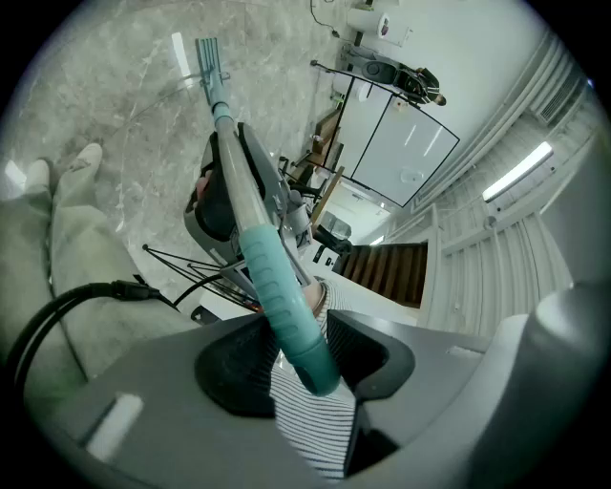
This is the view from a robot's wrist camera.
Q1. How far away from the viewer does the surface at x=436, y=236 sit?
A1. approximately 2016 millimetres

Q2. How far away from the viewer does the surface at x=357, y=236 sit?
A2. approximately 4974 millimetres

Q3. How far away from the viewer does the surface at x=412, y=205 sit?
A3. approximately 2969 millimetres

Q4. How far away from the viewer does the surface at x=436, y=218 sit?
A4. approximately 2123 millimetres

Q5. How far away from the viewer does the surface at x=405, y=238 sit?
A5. approximately 2986 millimetres

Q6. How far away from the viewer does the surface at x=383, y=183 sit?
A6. approximately 1725 millimetres

